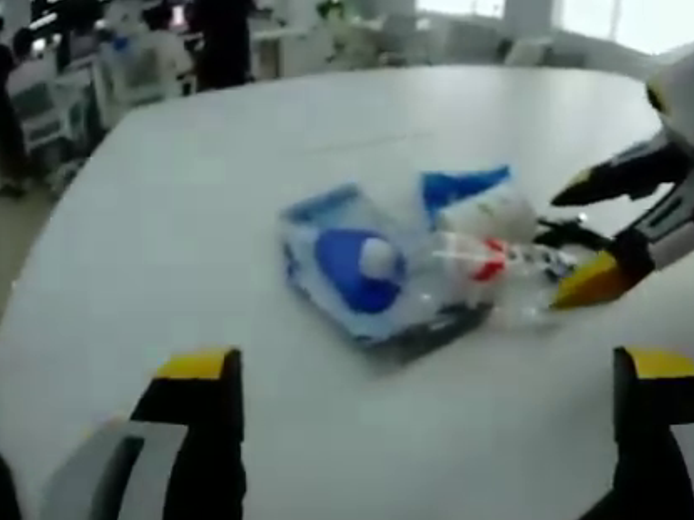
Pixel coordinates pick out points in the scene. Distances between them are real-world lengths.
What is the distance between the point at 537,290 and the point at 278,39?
3.140 m

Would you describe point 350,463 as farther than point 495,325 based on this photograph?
No

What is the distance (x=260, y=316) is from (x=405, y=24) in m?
3.034

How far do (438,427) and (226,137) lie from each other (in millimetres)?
620

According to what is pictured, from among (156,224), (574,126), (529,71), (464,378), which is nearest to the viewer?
(464,378)

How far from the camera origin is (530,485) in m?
0.168

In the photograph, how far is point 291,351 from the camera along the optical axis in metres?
0.273

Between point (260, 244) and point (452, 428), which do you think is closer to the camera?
point (452, 428)

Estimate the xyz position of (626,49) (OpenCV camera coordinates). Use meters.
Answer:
(1.900, -1.436, 1.562)

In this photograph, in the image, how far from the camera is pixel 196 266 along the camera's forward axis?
0.355m

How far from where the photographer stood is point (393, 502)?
177 mm

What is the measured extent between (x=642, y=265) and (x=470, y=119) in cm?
60.9

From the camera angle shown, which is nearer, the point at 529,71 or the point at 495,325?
the point at 495,325

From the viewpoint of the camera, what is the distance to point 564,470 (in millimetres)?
169

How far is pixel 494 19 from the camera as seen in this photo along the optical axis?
8.600 ft

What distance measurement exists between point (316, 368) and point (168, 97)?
256.2 cm

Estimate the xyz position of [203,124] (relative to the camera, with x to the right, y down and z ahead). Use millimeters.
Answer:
(-343, -288, 724)

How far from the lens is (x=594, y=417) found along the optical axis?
19.1cm

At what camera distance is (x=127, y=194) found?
48.7 cm

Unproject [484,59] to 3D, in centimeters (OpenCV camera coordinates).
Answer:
(99.8, -151.8, 222.9)

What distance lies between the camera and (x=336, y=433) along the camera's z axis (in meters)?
0.218

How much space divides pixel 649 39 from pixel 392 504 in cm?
278.2

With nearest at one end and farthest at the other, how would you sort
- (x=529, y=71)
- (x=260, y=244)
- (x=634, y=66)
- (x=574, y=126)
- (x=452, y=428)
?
(x=452, y=428), (x=260, y=244), (x=574, y=126), (x=529, y=71), (x=634, y=66)
